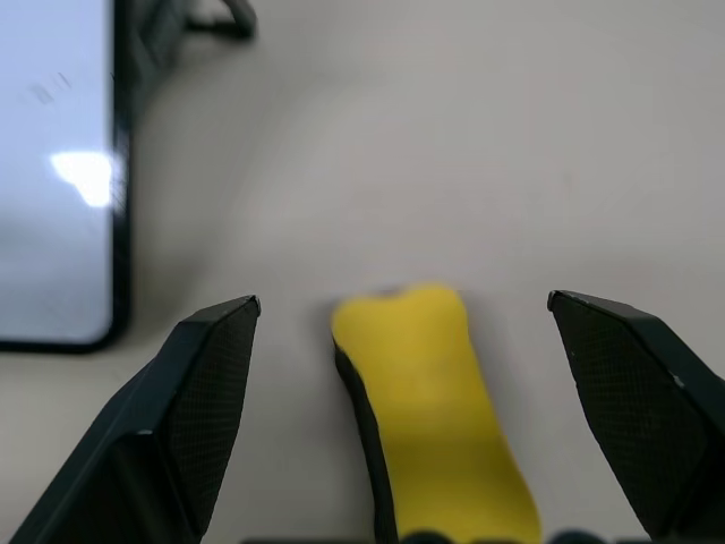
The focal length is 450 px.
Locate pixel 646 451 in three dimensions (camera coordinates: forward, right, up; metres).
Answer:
(0.072, 0.047, -0.029)

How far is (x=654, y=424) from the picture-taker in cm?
7.0

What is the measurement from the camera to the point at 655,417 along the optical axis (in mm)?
69

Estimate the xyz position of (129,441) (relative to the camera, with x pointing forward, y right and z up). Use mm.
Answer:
(58, -30, -22)

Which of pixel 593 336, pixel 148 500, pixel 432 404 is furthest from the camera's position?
pixel 432 404

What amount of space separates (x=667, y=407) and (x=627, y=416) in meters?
0.011

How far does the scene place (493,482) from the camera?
0.116 metres

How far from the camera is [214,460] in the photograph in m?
0.075

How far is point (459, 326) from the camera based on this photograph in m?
0.137

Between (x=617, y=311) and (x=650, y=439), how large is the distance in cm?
2.2

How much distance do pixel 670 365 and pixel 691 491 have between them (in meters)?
0.018

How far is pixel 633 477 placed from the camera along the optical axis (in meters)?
0.075

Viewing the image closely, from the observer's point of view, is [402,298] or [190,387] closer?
[190,387]

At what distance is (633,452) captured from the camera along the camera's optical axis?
0.075m

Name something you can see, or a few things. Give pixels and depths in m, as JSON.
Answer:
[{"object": "yellow eraser", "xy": [436, 408], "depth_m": 0.125}]

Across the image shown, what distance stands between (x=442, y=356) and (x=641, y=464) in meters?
0.063

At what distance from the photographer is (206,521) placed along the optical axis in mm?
73

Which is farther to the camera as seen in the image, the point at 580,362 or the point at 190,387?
the point at 580,362
